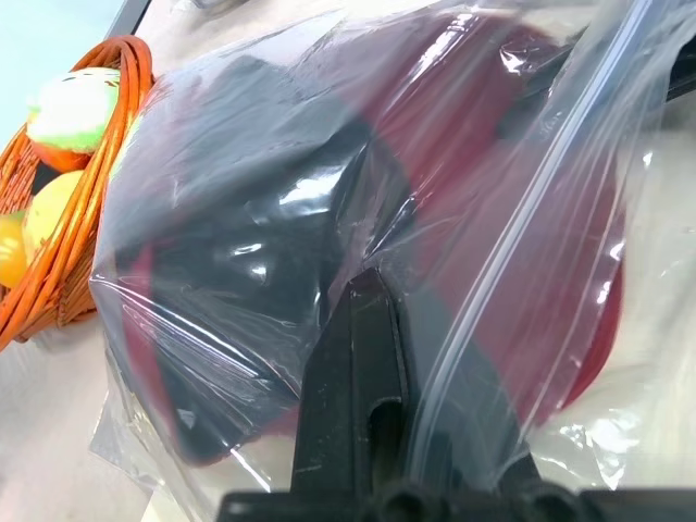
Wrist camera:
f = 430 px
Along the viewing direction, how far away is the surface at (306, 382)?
~0.068m
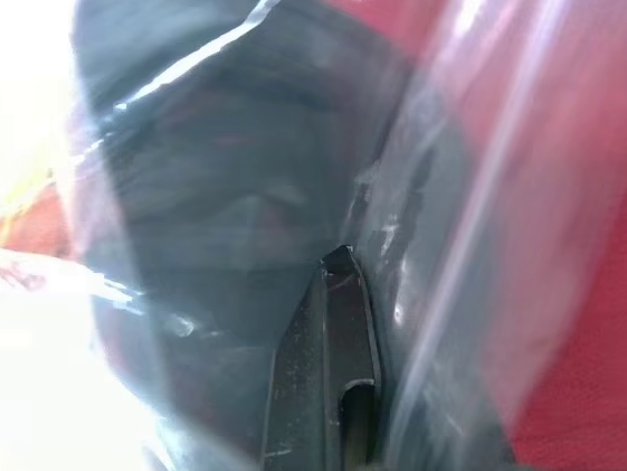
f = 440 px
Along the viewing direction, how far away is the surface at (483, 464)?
~0.066m
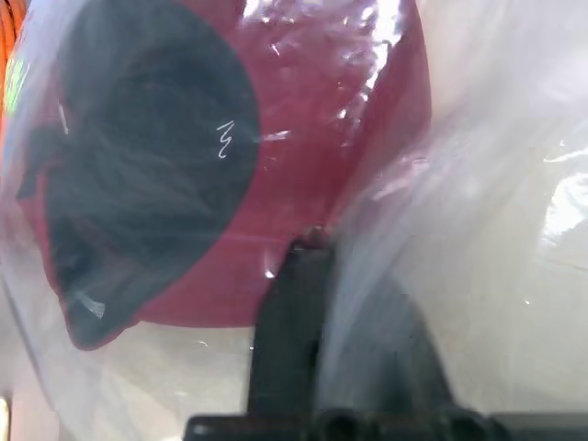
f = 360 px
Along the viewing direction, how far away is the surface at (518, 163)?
~0.128m
